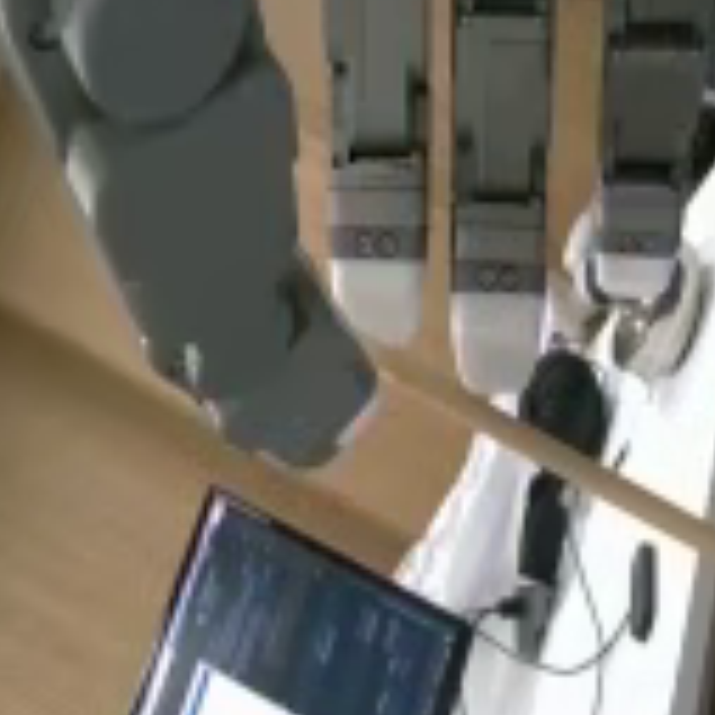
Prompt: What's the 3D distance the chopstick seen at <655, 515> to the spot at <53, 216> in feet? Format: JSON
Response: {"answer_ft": 9}

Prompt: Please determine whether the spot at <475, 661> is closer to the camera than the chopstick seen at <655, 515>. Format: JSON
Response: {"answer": false}

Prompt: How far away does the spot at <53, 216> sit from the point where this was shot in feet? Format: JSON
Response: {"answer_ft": 9}

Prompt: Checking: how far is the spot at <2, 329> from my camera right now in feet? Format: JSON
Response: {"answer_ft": 9}

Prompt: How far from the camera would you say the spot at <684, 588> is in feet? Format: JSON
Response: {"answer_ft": 2}

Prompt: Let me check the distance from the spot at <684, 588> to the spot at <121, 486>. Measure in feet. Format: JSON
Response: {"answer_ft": 8}

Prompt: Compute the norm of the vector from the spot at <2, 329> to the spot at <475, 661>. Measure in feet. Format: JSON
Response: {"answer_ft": 7}

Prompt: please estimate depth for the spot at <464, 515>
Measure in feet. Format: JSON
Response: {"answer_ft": 3}

